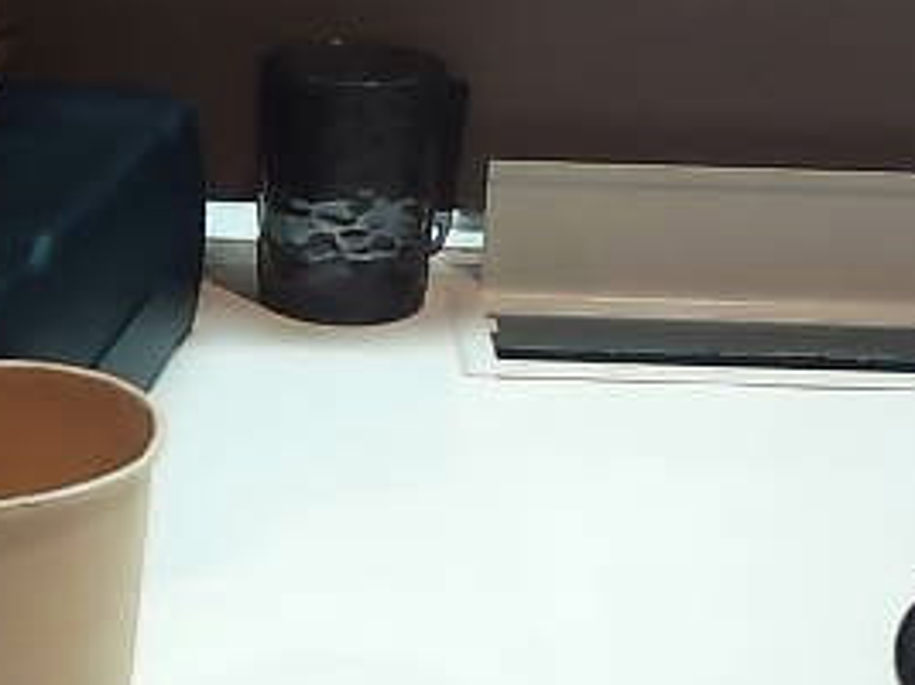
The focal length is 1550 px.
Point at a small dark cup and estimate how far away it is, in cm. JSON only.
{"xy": [361, 121], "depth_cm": 61.4}
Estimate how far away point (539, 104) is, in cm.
68.8
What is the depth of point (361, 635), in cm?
43.6
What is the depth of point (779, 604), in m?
0.460
